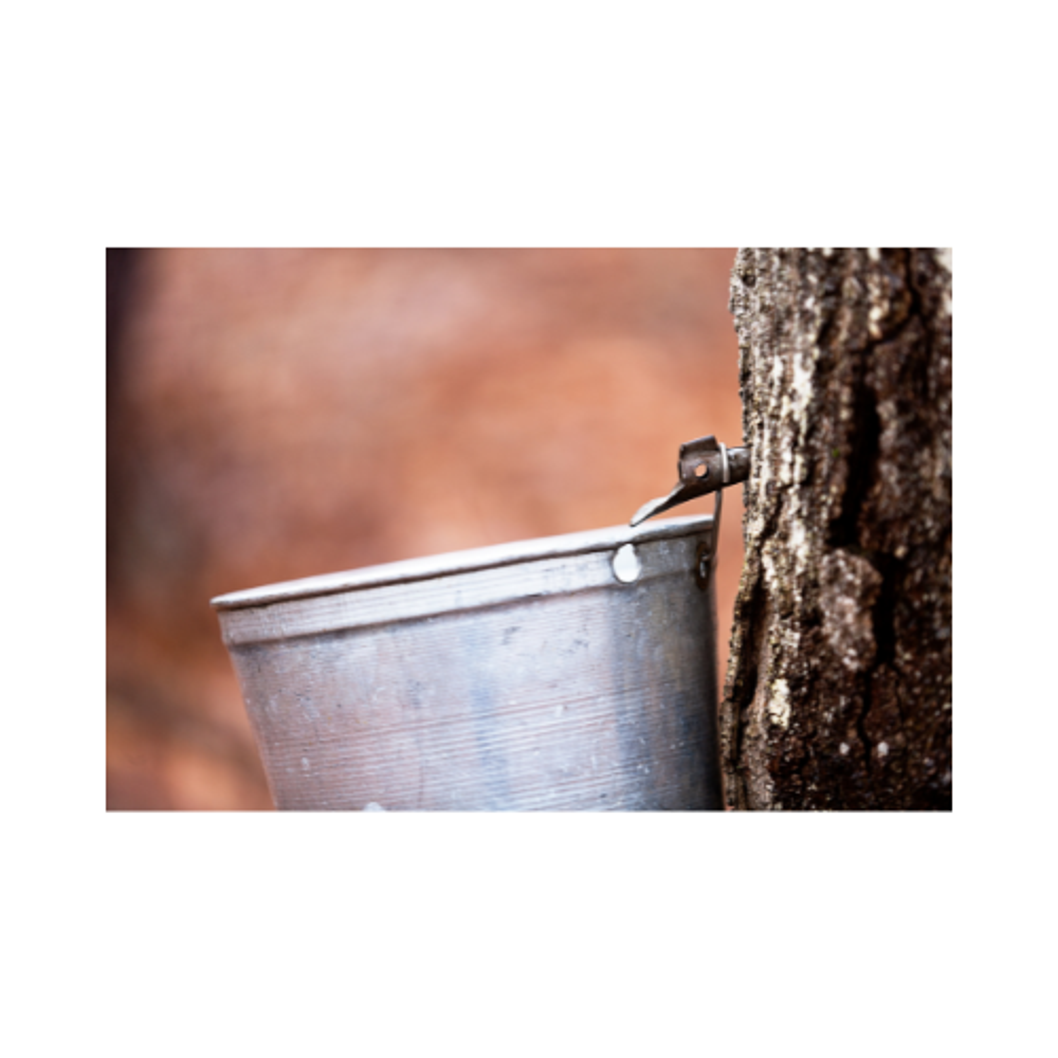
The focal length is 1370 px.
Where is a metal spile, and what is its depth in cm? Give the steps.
Pixel: (699, 475)
Endpoints: (629, 523), (748, 449)
Apparent size = √((748 - 629)² + (523 - 449)²) = 140 px
True size ≈ 7.6 cm
Distance from the camera = focal length · true size / apparent size = 1370 · 7.6 / 140 = 74.4 cm
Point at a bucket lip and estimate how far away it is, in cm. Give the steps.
Pixel: (464, 561)
Endpoints: (210, 604), (709, 519)
Apparent size = √((709 - 210)² + (604 - 519)²) = 506 px
True size ≈ 26.0 cm
Distance from the camera = focal length · true size / apparent size = 1370 · 26.0 / 506 = 70.4 cm
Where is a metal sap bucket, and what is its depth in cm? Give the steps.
Pixel: (489, 678)
Endpoints: (244, 695), (714, 661)
Apparent size = √((714 - 244)² + (695 - 661)²) = 471 px
True size ≈ 24.7 cm
Distance from the camera = focal length · true size / apparent size = 1370 · 24.7 / 471 = 71.8 cm
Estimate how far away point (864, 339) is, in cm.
67.1
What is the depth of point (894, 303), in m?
0.666
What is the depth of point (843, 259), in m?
0.679
